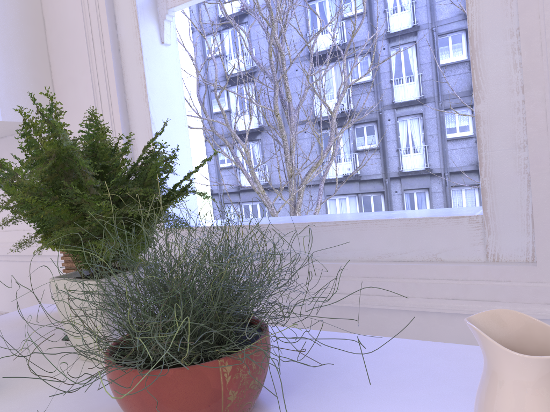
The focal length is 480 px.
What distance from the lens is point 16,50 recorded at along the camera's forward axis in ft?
5.61

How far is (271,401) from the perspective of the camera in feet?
2.29

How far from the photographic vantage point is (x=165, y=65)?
169 centimetres

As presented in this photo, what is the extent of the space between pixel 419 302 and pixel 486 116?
0.46 meters

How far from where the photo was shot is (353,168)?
15.7 feet

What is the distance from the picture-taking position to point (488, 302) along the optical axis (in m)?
1.06

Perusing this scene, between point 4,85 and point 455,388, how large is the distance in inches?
67.0

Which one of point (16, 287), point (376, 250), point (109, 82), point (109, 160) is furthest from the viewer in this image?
point (16, 287)

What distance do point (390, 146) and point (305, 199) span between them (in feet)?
3.54

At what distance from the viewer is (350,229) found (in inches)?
49.8

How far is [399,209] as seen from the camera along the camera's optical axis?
4.58 m

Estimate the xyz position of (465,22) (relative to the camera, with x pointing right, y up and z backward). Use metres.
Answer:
(1.63, 1.57, -4.08)

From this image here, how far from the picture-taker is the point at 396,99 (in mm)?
4473

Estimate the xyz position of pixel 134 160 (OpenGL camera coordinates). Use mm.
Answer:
(-498, 162, -1682)

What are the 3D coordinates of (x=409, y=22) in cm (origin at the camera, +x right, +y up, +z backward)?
(122, 167, -433)

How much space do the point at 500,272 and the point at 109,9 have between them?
1.46 m

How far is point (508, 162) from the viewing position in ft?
3.43

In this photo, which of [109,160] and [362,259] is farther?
[362,259]

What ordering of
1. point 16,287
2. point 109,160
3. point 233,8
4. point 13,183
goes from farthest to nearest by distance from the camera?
point 233,8 > point 16,287 > point 13,183 > point 109,160

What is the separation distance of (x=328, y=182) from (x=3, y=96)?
11.9 feet

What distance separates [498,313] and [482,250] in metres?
0.60

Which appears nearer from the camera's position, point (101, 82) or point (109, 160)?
point (109, 160)

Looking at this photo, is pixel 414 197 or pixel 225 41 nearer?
pixel 414 197
